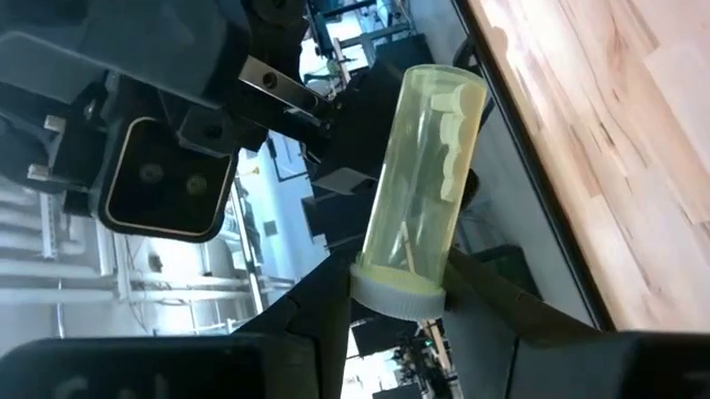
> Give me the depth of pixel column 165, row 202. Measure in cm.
14.5
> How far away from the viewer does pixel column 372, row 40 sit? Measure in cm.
374.5
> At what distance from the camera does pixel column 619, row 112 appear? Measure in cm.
35.9
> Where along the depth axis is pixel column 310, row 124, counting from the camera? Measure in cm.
16.0
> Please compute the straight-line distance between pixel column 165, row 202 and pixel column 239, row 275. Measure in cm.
382.6
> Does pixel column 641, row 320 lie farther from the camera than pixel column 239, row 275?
no
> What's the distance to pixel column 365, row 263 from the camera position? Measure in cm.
9.3
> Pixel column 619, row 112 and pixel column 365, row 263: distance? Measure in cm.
38.8
